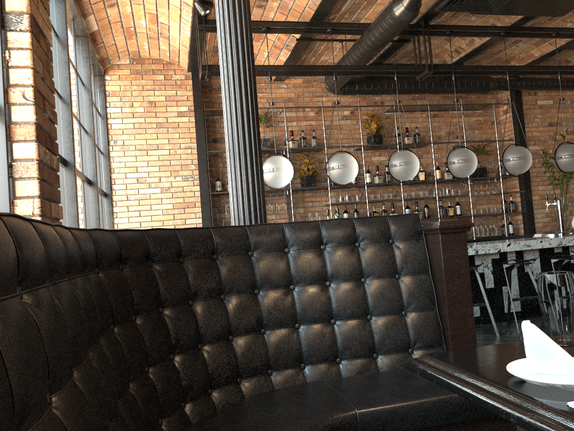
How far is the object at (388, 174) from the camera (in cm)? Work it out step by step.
Edges: (387, 164), (388, 183)
Physical size ≈ 27.4 cm
Apparent size = sqrt((388 - 387)^2 + (183 - 164)^2) = 19 px
Focal length ≈ 500 px
Depth = focal length * physical size / apparent size = 500 * 27.4 / 19 = 721.1 cm
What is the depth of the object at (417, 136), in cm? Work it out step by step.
Edges: (415, 126), (418, 144)
Physical size ≈ 26.9 cm
Apparent size = sqrt((418 - 415)^2 + (144 - 126)^2) = 18 px
Depth = focal length * physical size / apparent size = 500 * 26.9 / 18 = 747.2 cm
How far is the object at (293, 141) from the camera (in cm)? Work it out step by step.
Edges: (292, 130), (292, 148)
Physical size ≈ 26.0 cm
Apparent size = 148 - 130 = 18 px
Depth = focal length * physical size / apparent size = 500 * 26.0 / 18 = 722.2 cm
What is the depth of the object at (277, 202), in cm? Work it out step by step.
Edges: (277, 194), (277, 211)
Physical size ≈ 24.6 cm
Apparent size = 211 - 194 = 17 px
Depth = focal length * physical size / apparent size = 500 * 24.6 / 17 = 723.5 cm
